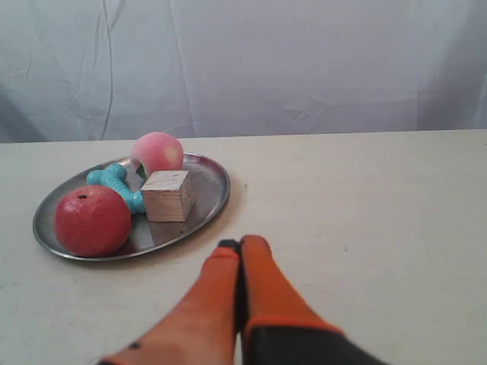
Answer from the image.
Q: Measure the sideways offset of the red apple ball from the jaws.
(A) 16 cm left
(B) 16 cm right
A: A
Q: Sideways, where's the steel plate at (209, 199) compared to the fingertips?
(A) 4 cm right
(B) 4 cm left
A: B
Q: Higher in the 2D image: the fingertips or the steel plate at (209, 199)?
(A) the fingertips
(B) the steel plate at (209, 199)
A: B
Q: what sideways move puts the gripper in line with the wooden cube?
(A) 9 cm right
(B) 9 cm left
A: B
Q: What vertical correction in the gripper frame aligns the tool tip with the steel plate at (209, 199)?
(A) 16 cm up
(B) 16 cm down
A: B
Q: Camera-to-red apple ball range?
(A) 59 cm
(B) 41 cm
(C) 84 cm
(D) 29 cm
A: B
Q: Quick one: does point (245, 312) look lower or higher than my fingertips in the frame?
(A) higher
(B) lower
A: B
